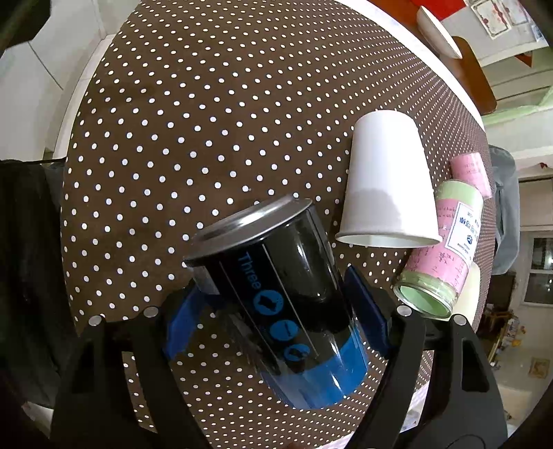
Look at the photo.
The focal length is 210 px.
- Depth of the spot at (x=259, y=114) from the viewer?
- 13.0 centimeters
- Depth comparison between the spot at (x=118, y=224) and the spot at (x=438, y=111): which is farther?
- The spot at (x=438, y=111)
- Which one's further back, the spot at (x=216, y=162) or the spot at (x=301, y=392)?
- The spot at (x=216, y=162)
